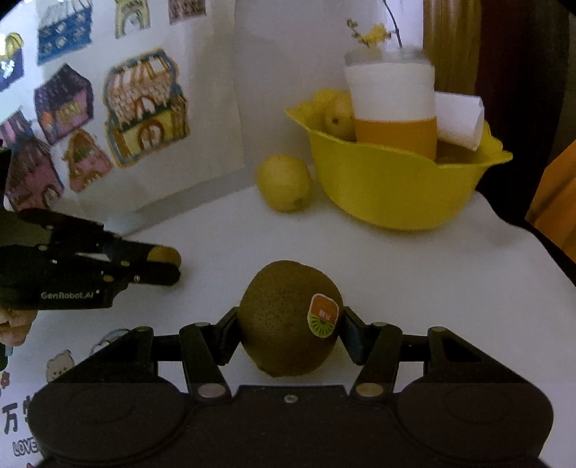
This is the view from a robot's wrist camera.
Q1. Check whether the camera can see a yellow bowl.
A1. Yes.

Q2. Estimate the distance from the camera to the white bench at (413, 281). In millimeters, please. Leave out the unit.
A2. 202

